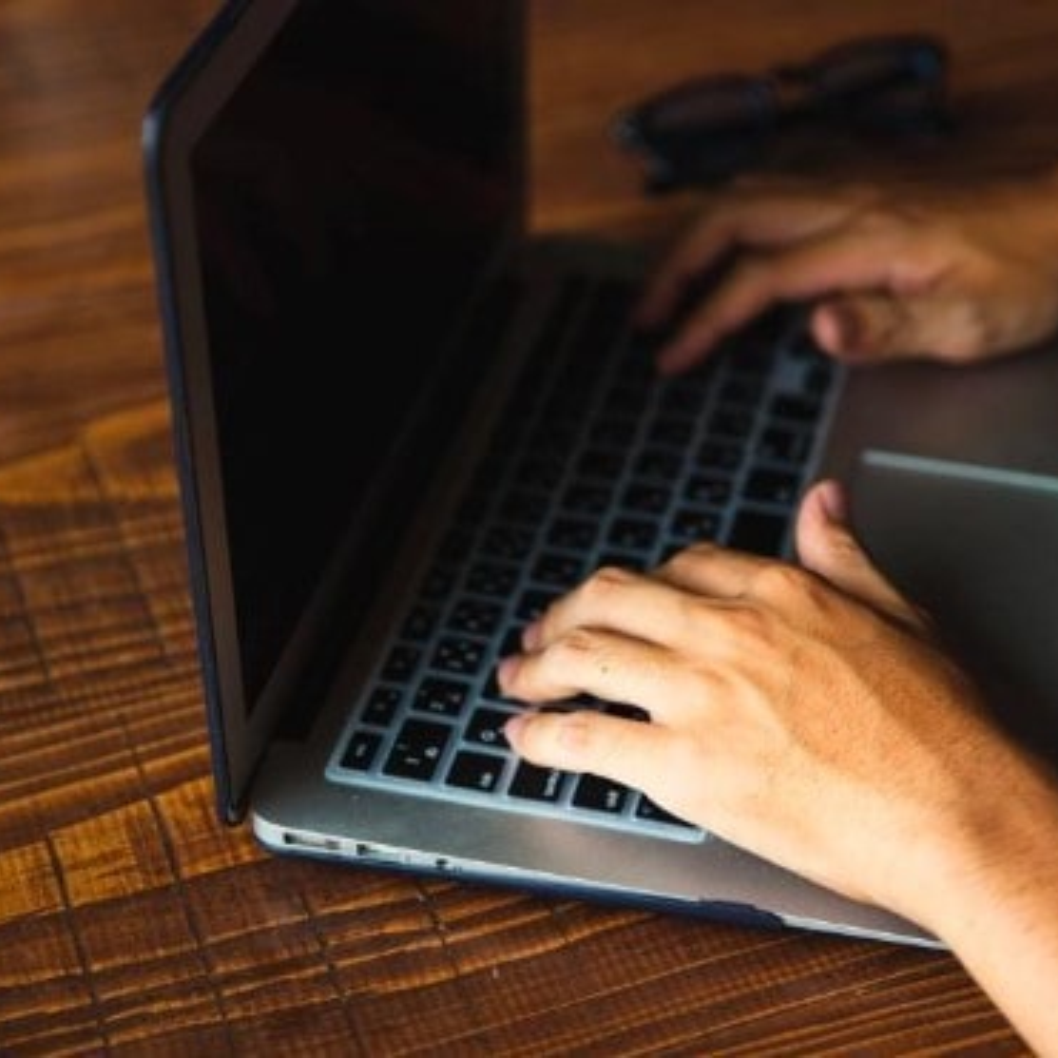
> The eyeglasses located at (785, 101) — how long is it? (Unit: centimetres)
About 14.1cm.
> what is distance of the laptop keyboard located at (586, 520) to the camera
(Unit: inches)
About 42.7in.
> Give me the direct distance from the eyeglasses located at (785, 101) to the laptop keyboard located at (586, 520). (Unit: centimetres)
About 31.8cm.
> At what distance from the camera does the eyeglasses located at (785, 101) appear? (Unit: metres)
About 1.331m.
